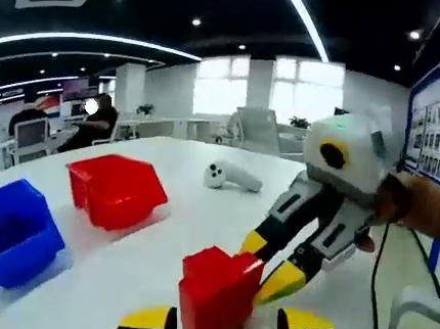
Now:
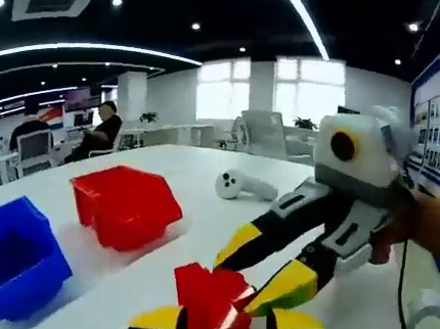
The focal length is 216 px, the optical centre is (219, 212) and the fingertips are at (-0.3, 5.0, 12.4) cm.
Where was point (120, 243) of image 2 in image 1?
[109, 223]
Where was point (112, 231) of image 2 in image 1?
[102, 212]
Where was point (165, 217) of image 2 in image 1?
[151, 200]
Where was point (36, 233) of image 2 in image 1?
[34, 210]
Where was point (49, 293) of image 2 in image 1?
[43, 263]
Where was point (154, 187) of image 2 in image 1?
[142, 174]
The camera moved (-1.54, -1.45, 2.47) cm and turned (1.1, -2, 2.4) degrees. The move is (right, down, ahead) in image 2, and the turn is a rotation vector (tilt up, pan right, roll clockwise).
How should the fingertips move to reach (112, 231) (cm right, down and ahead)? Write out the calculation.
Same point in image 1: (102, 212)
Lens distortion: too large to triangulate
Depth ~ 24.2 cm
Right of the camera ~ -13.3 cm
Down from the camera ~ 2.4 cm
From the fingertips = (right, down, depth) - fingertips = (-13.3, 2.4, 24.2) - (-0.3, 5.0, 12.4) = (-13.0, -2.6, 11.8) cm
Between the fingers? no
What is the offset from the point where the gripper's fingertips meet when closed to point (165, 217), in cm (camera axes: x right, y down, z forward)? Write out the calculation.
Same point in image 1: (151, 200)
Lens distortion: small
Without the rotation = (151, 200) rotated by (-1.1, 2, -2.4) degrees = (159, 207)
Parallax in y = 207 - 217 = -10 px
Pixels from centre = 207 - 212 = -5 px
Depth = (focal length * move down - pixels from centre * move ahead) / parallax = (216 * (-1.45) - (-5) * 2.47) / (-10) = (-313.2 - (-12.35)) / (-10) = -300.85 / (-10) = 30.1 cm
Right of the camera ~ -7.8 cm
Down from the camera ~ 0.7 cm
From the fingertips = (right, down, depth) - fingertips = (-7.8, 0.7, 30.1) - (-0.3, 5.0, 12.4) = (-7.5, -4.3, 17.7) cm
Between the fingers? no
